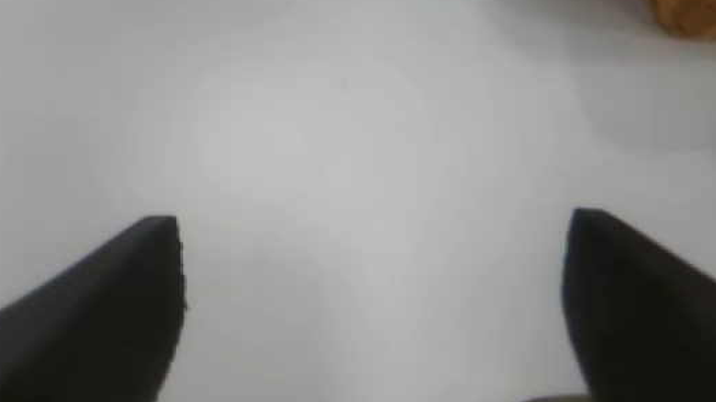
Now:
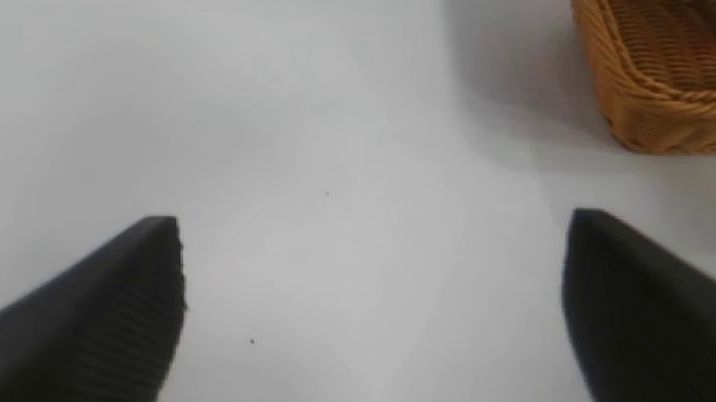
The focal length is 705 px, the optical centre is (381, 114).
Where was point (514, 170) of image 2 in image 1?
[542, 56]
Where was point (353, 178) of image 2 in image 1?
[363, 62]
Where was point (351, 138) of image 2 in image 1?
[362, 16]
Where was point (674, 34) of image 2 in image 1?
out of view
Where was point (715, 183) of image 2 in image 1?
out of view
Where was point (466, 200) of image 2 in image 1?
[487, 89]
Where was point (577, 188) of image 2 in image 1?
[610, 77]
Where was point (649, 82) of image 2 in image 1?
out of view
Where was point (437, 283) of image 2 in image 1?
[453, 181]
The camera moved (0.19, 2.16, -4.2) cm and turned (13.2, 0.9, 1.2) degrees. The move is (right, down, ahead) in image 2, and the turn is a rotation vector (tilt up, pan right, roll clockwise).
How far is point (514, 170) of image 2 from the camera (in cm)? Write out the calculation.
In image 1: (542, 56)
Lens distortion: small
Corrected for the turn = (542, 56) rotated by (-13.2, -0.9, -1.2) degrees = (532, 216)
Parallax in y = 216 − 170 = 46 px
Pixels from centre = 216 − 114 = 102 px
Depth = (focal length × move down − pixels from centre × move ahead) ÷ parallax = (705 × 2.16 − 102 × (-4.2)) ÷ 46 = (1522.8 − (-428.4)) ÷ 46 = 1951.2 ÷ 46 = 42.4 cm
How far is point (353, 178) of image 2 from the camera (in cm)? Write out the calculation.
In image 1: (363, 62)
Lens distortion: small
Corrected for the turn = (363, 62) rotated by (-13.2, -0.9, -1.2) degrees = (352, 226)
Parallax in y = 226 − 178 = 48 px
Pixels from centre = 226 − 114 = 112 px
Depth = (focal length × move down − pixels from centre × move ahead) ÷ parallax = (705 × 2.16 − 112 × (-4.2)) ÷ 48 = (1522.8 − (-470.4)) ÷ 48 = 1993.2 ÷ 48 = 41.5 cm
